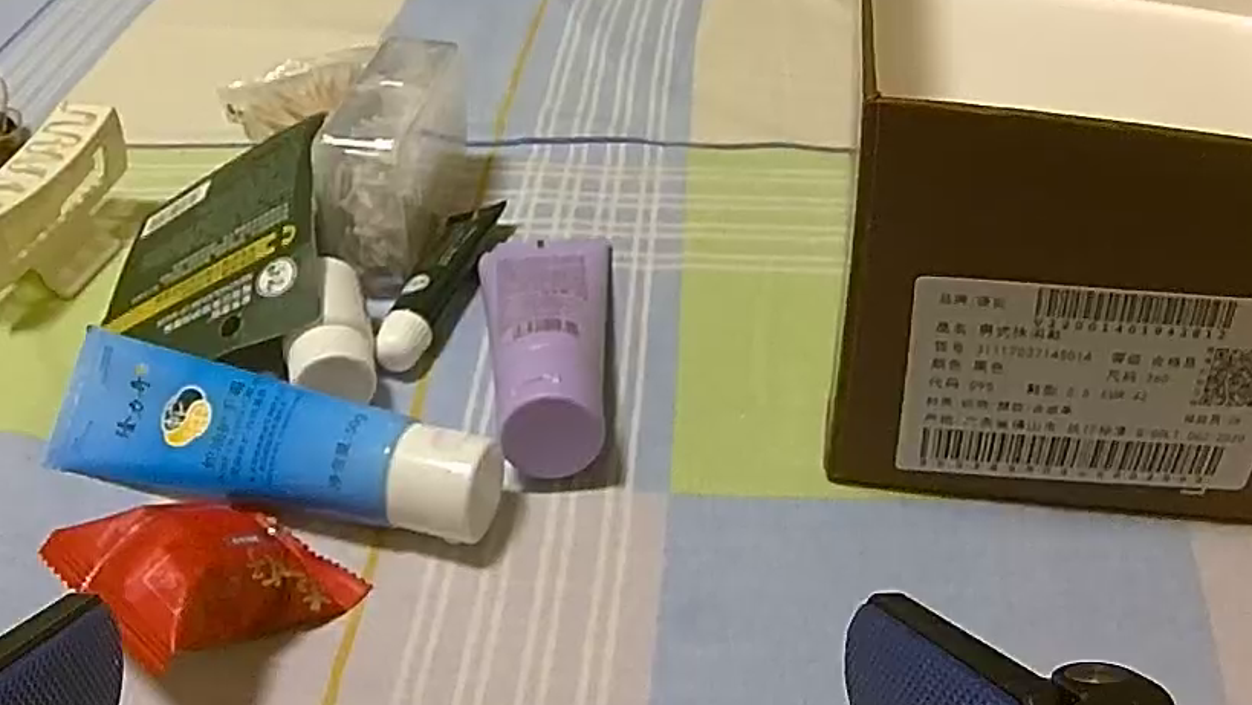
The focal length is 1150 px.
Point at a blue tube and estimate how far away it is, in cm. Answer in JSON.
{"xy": [265, 442], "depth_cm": 30.2}
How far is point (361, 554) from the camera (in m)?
0.298
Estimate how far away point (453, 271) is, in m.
0.370
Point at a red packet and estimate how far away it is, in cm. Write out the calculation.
Location: (204, 588)
Endpoints: (183, 503), (227, 646)
Apparent size = √((227 − 183)² + (646 − 503)²) = 150 px
Physical size ≈ 3.6 cm
Depth = focal length × physical size / apparent size = 1150 × 3.6 / 150 = 27.6 cm
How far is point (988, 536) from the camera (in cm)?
27.8
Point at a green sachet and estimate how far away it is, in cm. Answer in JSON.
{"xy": [219, 251], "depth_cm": 36.8}
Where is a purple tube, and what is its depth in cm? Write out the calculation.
Location: (548, 358)
Endpoints: (491, 361), (610, 361)
Apparent size = 610 − 491 = 119 px
Physical size ≈ 3.3 cm
Depth = focal length × physical size / apparent size = 1150 × 3.3 / 119 = 31.9 cm
